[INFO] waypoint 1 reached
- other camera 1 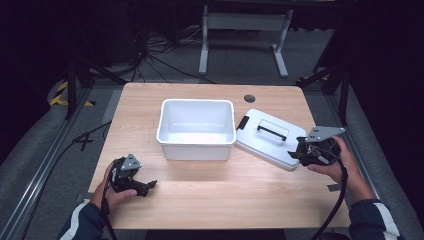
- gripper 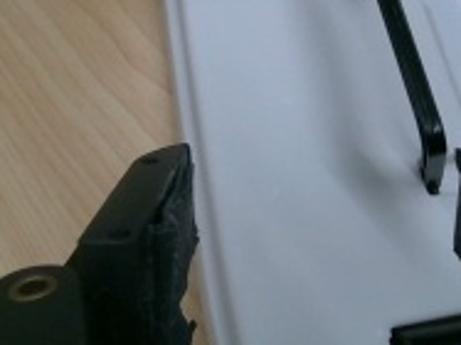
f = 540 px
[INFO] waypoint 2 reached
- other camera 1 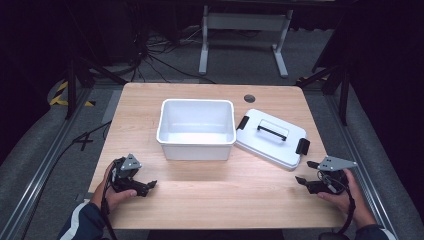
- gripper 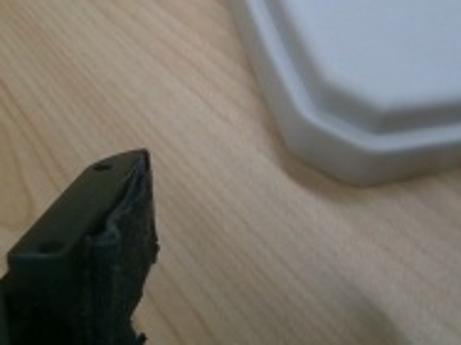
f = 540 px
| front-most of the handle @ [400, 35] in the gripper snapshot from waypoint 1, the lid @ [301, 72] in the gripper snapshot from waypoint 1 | the handle |
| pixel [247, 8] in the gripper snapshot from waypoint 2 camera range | 14.7 cm |
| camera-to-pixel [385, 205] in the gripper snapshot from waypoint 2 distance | 14.1 cm |
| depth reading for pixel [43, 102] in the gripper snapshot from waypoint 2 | 15.1 cm |
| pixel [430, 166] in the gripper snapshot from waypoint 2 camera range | 13.9 cm |
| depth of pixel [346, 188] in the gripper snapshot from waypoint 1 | 19.5 cm |
